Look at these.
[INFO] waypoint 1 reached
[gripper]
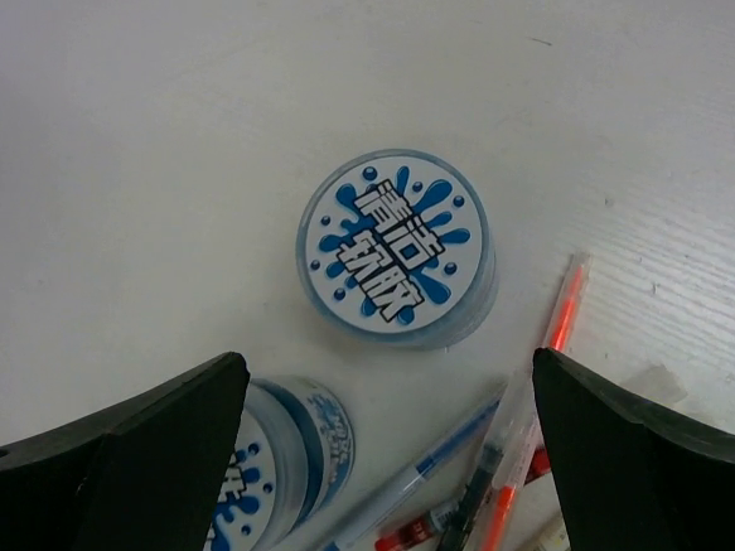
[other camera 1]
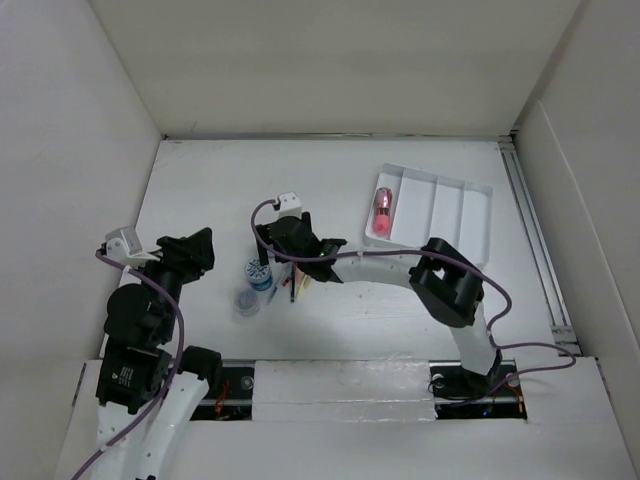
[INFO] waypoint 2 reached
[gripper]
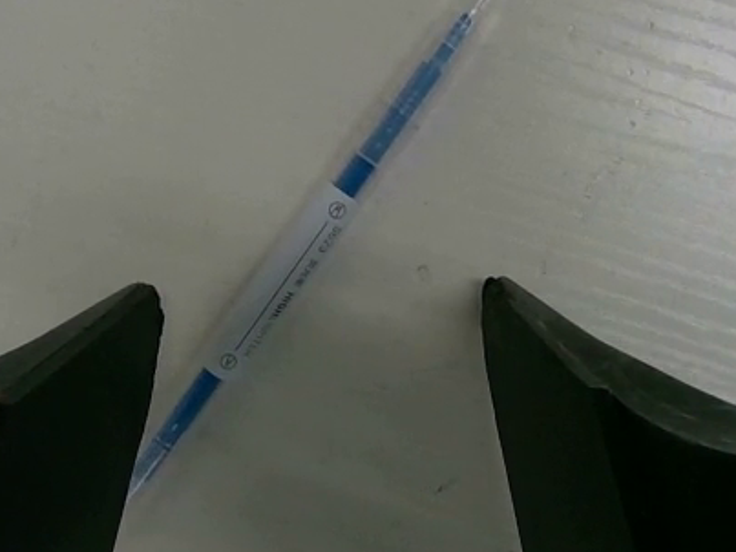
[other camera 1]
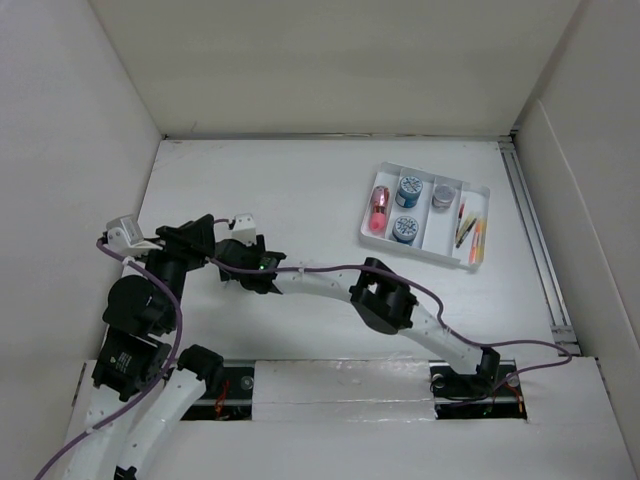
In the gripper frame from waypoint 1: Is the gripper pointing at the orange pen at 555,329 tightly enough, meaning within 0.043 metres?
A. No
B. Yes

A.

